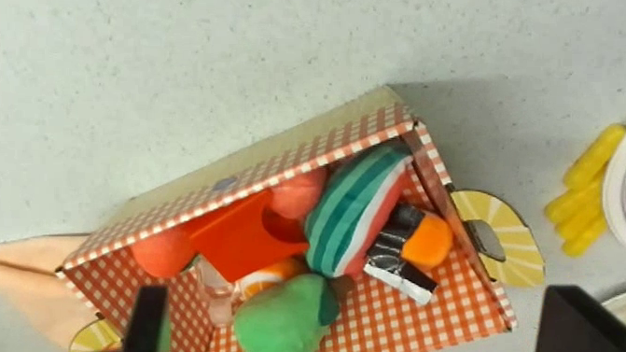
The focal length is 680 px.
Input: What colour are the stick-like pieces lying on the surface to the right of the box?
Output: Yellow
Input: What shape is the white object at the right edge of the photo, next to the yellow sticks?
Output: The part of it in view has a rounded, curved edge.
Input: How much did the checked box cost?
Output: The photo can't show what the box cost.
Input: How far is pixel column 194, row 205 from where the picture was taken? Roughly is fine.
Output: about 430 mm
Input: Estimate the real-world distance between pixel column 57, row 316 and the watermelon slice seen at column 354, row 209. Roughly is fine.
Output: about 303 mm
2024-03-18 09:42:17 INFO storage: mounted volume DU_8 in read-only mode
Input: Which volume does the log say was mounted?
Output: DU_8
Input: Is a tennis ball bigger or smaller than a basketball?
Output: A tennis ball is smaller than a basketball.
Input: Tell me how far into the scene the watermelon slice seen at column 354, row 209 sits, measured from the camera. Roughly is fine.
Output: about 472 mm
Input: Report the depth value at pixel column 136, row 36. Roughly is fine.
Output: about 467 mm
